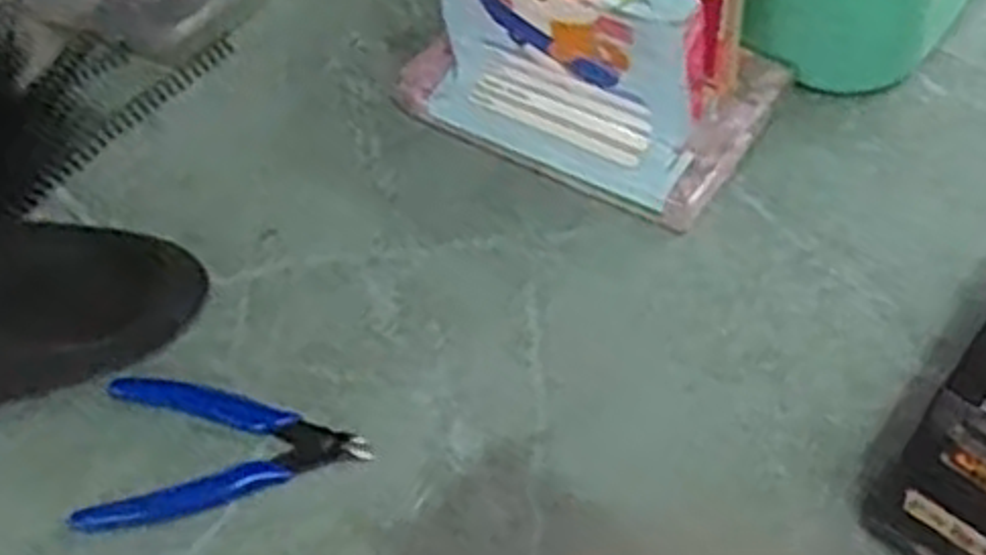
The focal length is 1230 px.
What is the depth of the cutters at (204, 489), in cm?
54.2
